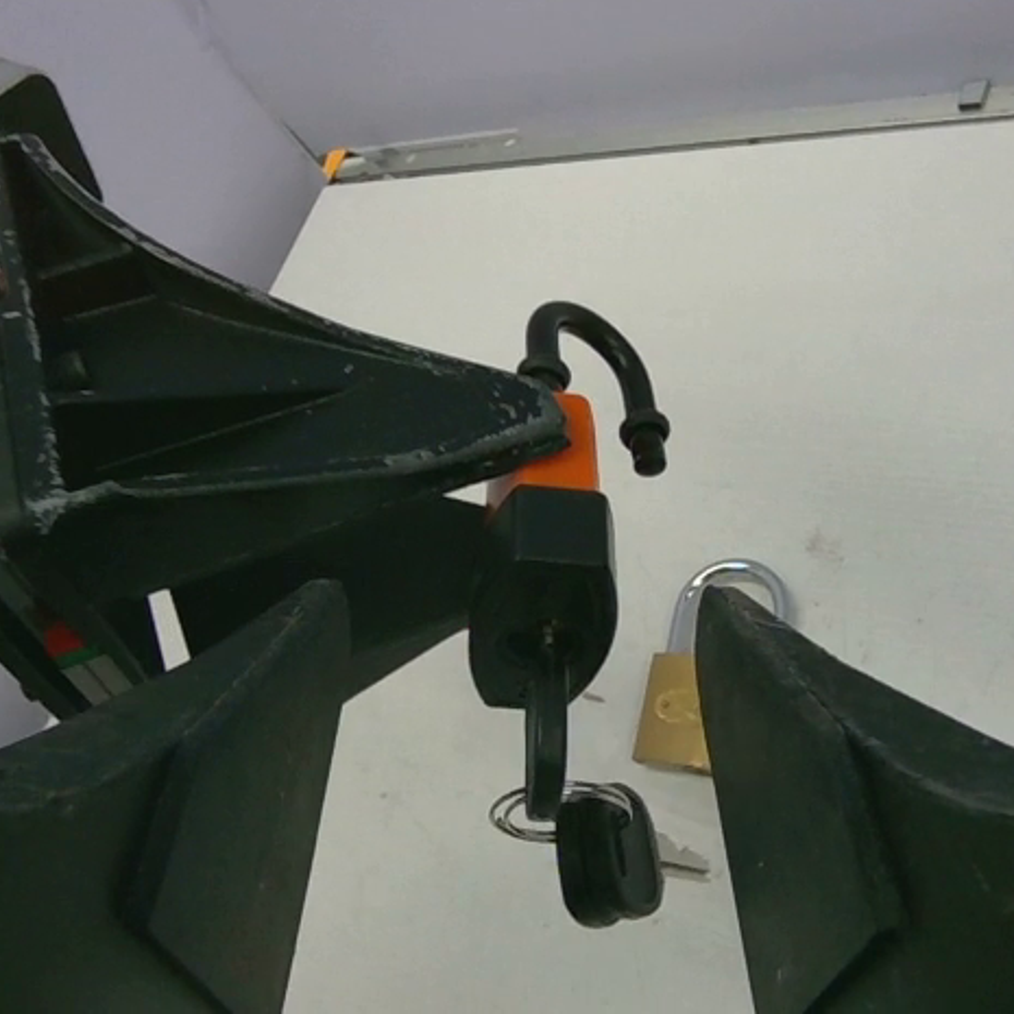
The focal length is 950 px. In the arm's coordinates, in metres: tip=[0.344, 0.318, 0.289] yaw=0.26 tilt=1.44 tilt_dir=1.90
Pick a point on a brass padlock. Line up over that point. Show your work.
Brass padlock: pixel (670, 735)
Going straight down, the gripper lands at: (519, 605)
Gap right in the image ≈ -0.070 m (measured in the arm's xy plane; from this camera angle, the point appears right of the landing spot)
Gap up in the image ≈ 0.063 m (measured in the arm's xy plane; from this camera angle, the point appears below the landing spot)
Image right, in the arm's axes = (cos(yaw), sin(yaw)) = (cos(0.26), sin(0.26)) = (0.966, 0.257)
Image up, in the arm's axes = (-sin(yaw), cos(yaw)) = (-0.257, 0.966)
Move = gap right × image right + gap up × image up = -0.070 × (0.966, 0.257) + 0.063 × (-0.257, 0.966) = (-0.084, 0.043) m
New position = tip + move = (0.344, 0.318) + (-0.084, 0.043) = (0.260, 0.361) m
Length of the move = √((-0.084)² + 0.043²) = 0.094 m
Already lined up (within 0.02 m)? 0.094 ≥ 0.02, so no
